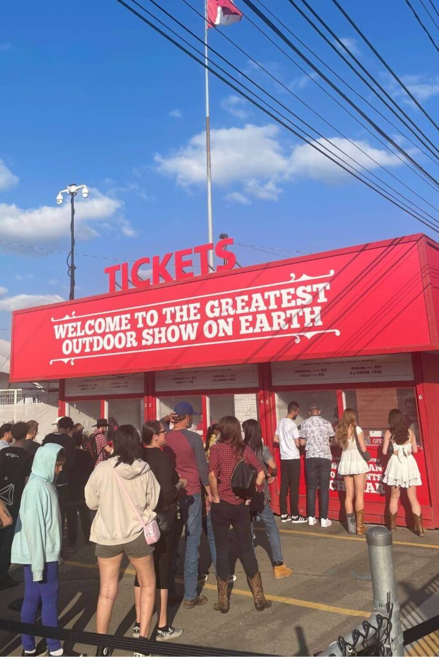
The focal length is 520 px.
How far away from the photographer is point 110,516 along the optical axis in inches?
167

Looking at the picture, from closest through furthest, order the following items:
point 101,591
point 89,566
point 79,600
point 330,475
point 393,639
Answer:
point 393,639
point 101,591
point 79,600
point 89,566
point 330,475

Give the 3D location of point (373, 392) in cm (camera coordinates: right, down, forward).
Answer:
(277, 115, 930)

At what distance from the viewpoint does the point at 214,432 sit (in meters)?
7.86

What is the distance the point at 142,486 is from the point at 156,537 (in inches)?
17.1

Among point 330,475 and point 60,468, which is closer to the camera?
point 60,468

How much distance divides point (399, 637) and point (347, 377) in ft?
23.8

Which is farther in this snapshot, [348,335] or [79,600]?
[348,335]

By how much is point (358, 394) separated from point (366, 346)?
119 cm

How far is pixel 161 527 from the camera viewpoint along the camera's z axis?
4.67m

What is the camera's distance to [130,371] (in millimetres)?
12094

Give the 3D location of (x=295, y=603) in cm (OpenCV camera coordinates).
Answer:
(80, 290, 543)

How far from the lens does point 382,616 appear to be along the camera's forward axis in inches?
92.7

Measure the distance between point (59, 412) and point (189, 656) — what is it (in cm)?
1255

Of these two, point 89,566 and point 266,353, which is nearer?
point 89,566

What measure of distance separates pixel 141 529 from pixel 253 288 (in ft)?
21.5

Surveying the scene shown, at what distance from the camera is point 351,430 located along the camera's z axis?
845cm

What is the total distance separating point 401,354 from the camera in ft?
29.0

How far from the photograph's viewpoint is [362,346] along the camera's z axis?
28.7 feet

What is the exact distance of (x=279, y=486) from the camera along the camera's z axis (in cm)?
995

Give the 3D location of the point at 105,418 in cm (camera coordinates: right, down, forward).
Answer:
(-296, 233, 1343)

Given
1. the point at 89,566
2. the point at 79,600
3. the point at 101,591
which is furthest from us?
the point at 89,566

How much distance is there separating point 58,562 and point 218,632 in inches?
64.2
